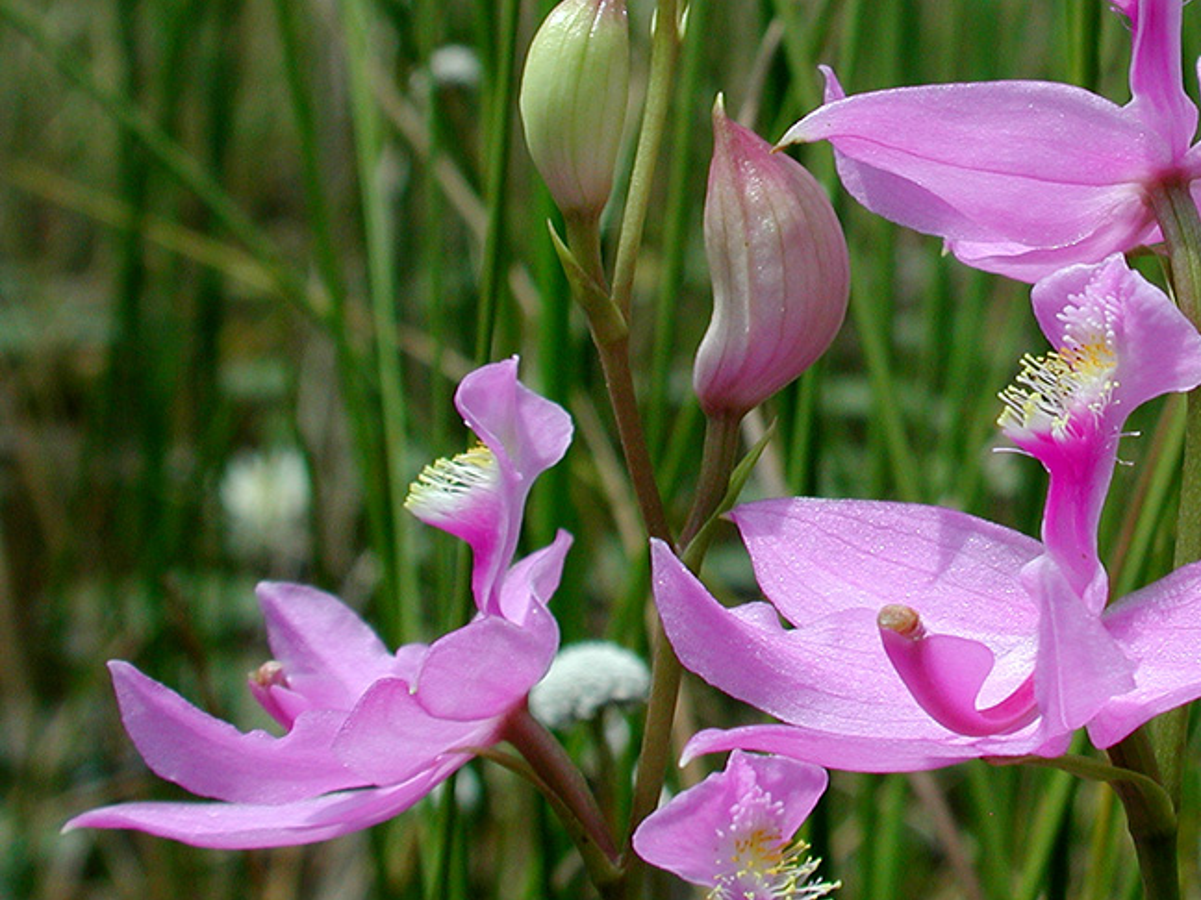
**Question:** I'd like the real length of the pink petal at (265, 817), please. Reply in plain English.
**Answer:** close to 2.1cm

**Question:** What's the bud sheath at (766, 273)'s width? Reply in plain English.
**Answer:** I'd say 0.7cm.

